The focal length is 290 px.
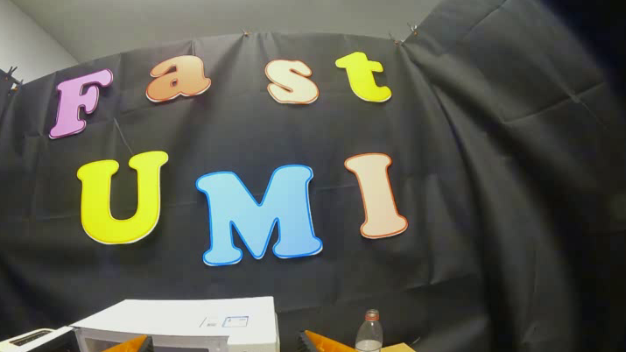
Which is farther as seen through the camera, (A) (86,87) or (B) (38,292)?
(A) (86,87)

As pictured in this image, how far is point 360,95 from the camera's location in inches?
39.25

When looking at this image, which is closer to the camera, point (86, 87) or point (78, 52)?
point (86, 87)

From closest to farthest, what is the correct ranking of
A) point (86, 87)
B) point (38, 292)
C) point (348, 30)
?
point (38, 292), point (86, 87), point (348, 30)

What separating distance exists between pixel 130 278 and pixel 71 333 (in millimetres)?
334

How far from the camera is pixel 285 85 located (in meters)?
0.940

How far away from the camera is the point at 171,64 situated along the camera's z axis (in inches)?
34.39

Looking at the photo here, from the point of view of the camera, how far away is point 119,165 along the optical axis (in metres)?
0.700

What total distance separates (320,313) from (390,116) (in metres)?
0.776

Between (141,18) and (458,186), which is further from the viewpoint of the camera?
(141,18)

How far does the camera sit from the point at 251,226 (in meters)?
0.739

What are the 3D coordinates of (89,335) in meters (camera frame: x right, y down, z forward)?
(-0.379, 0.320, 0.300)

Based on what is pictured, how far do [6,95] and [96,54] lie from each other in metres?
1.483

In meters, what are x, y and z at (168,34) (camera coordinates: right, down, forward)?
(-1.015, -1.375, 1.812)

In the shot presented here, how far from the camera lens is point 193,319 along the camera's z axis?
43.4cm

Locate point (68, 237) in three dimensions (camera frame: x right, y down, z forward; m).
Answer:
(-0.710, 0.186, 0.575)

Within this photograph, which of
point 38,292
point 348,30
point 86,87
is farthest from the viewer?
point 348,30

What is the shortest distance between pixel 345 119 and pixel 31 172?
1.111 metres

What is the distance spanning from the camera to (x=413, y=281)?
79.6cm

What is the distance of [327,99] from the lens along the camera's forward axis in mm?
957

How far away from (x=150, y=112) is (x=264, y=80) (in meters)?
0.407

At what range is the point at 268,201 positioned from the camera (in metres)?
0.775

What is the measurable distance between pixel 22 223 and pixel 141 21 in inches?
75.92
